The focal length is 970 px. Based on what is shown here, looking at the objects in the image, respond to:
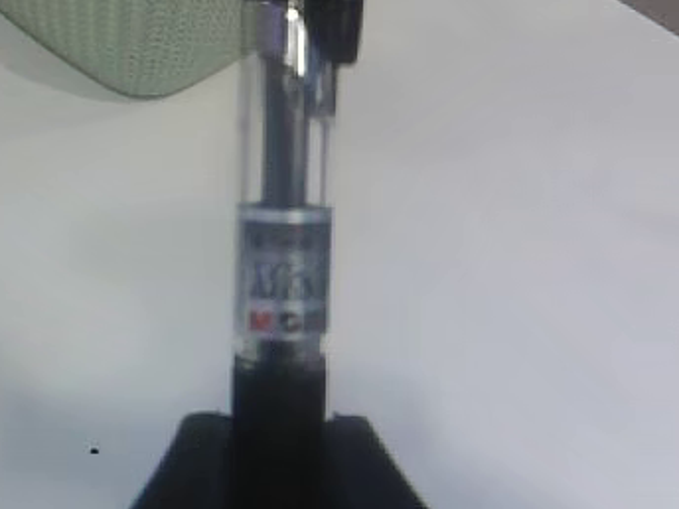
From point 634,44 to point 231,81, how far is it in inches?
10.72

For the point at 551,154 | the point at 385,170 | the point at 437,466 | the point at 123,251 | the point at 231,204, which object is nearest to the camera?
the point at 437,466

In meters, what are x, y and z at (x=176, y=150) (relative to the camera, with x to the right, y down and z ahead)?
(-0.081, -0.052, 0.477)

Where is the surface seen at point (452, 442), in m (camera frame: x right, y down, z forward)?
(0.047, 0.078, 0.410)

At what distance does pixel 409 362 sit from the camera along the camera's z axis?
1.413 feet

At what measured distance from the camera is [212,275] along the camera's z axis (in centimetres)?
43.3

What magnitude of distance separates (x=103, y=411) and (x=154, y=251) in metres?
0.085

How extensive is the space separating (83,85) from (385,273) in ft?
0.600

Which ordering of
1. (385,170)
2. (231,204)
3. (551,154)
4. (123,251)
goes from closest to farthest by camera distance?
(123,251)
(231,204)
(385,170)
(551,154)

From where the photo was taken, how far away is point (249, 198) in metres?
0.104

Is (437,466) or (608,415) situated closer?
(437,466)

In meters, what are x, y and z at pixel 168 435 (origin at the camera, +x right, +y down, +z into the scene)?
(-0.067, 0.071, 0.378)

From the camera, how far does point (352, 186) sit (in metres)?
0.491

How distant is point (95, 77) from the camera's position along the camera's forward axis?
490 mm

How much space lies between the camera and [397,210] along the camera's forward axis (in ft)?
1.602

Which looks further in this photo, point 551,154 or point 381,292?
point 551,154

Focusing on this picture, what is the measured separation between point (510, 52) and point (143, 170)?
0.829 ft

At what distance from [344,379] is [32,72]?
0.228 meters

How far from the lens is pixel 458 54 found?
58.3 centimetres

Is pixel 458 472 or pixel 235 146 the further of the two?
pixel 235 146

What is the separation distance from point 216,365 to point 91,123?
150 mm

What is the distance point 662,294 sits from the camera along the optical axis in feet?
1.627

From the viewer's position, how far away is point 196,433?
0.112 metres
